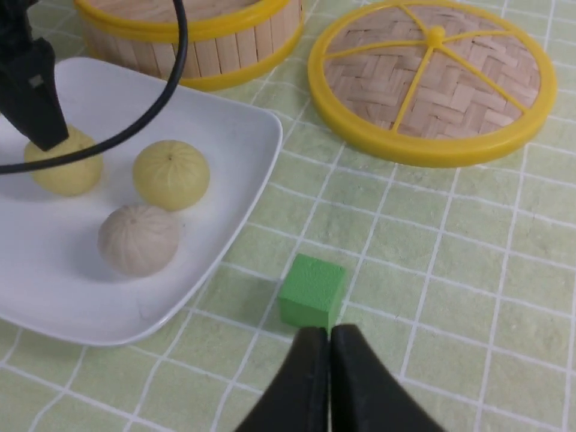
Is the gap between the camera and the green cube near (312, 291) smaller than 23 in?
yes
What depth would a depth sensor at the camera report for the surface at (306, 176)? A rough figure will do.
Looks like 17 in.
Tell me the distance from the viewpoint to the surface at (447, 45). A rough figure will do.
Around 19 in.
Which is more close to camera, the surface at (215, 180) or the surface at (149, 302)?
I'd say the surface at (149, 302).
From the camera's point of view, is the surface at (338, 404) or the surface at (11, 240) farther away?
I think the surface at (11, 240).
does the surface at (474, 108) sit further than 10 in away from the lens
yes
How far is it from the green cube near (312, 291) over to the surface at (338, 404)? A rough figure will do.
roughly 10 in
